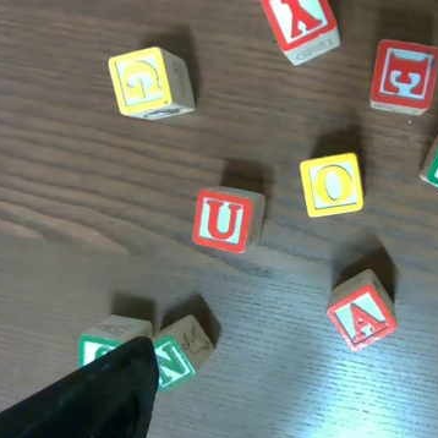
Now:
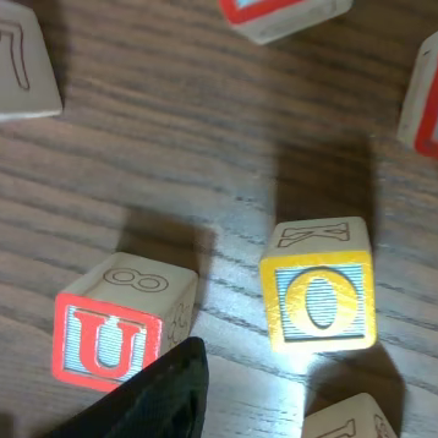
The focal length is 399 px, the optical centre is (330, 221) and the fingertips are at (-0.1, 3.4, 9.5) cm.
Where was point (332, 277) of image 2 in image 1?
[338, 170]
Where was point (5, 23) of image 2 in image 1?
[177, 65]
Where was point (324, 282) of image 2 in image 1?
[334, 173]
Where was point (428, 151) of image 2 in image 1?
[379, 99]
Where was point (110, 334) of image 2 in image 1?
[224, 212]
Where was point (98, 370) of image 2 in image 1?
[217, 235]
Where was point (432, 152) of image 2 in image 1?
[380, 100]
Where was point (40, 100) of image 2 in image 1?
[188, 102]
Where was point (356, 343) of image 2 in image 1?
[353, 207]
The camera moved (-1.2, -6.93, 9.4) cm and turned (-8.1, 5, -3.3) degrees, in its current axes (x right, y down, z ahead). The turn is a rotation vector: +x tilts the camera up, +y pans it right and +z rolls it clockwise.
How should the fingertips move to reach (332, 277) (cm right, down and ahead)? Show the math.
Same point in image 1: (338, 170)
Lens distortion: small
With the camera's turn undone = (338, 170) rotated by (8.1, -5, 3.3) degrees = (308, 111)
Shift in y = 111 - 277 = -166 px
Pixels from centre = 111 - 221 = -110 px
Depth = (focal length · move down - pixels from centre · move ahead) / shift = (399 · (-6.93) - (-110) · 9.4) / (-166) = (-2765.07 - (-1034)) / (-166) = -1731.07 / (-166) = 10.4 cm
Right of the camera = (x - centre x) · depth / focal length = (332 - 330) · 10.4 / 399 = 0.1 cm
Down from the camera = (y - centre y) · depth / focal length = (277 - 221) · 10.4 / 399 = 1.5 cm
Offset = (right, down, depth) - fingertips = (0.1, 1.5, 10.4) - (-0.1, 3.4, 9.5) = (0.2, -1.9, 0.9) cm
Between the fingers? no
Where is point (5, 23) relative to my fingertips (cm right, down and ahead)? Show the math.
Same point in image 1: (177, 65)
Lens distortion: small
With the camera's turn undone = (177, 65) rotated by (8.1, -5, 3.3) degrees = (135, -23)
Shift in x = 135 - 5 = 130 px
Pixels from centre = 135 - 330 = -195 px
Depth = (focal length · move right - pixels from centre · move ahead) / shift = (399 · (-1.2) - (-195) · 9.4) / 130 = (-478.8 - (-1833)) / 130 = 1354.2 / 130 = 10.4 cm
Right of the camera = (x - centre x) · depth / focal length = (5 - 330) · 10.4 / 399 = -8.5 cm
Down from the camera = (y - centre y) · depth / focal length = (23 - 221) · 10.4 / 399 = -5.2 cm
Offset = (right, down, depth) - fingertips = (-8.5, -5.2, 10.4) - (-0.1, 3.4, 9.5) = (-8.4, -8.6, 0.9) cm
Between the fingers? no
